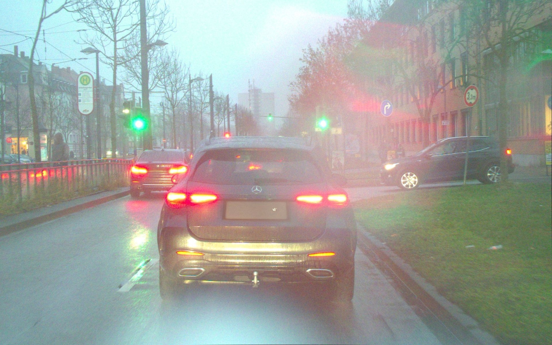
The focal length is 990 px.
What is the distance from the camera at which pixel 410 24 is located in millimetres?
34800

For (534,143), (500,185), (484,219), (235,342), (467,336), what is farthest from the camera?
(534,143)

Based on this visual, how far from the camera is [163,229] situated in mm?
8322

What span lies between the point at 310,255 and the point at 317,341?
714mm

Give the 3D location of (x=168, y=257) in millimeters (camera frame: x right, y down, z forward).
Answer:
(-890, 747, 8333)

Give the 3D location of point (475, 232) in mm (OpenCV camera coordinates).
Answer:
(3009, 948, 14758)

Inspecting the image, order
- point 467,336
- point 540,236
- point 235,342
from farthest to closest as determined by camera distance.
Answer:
1. point 540,236
2. point 235,342
3. point 467,336

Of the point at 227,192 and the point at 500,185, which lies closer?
the point at 227,192

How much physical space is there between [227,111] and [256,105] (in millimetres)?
254

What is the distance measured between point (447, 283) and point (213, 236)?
2747 millimetres

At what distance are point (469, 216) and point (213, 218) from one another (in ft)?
32.4

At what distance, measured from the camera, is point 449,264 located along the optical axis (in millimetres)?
11212

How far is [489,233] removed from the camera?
575 inches

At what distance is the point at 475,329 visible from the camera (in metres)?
7.57

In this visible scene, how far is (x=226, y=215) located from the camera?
8.36 meters

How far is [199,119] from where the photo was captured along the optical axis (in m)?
8.37

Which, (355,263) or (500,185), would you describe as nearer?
(355,263)

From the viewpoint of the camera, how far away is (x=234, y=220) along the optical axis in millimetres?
8340

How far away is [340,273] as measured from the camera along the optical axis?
832 centimetres

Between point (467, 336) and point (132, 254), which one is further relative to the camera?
point (132, 254)

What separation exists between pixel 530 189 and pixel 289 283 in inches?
677

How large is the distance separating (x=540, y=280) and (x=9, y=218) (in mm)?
11416

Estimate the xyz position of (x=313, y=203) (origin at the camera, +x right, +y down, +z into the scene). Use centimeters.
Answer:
(34, 29, 841)
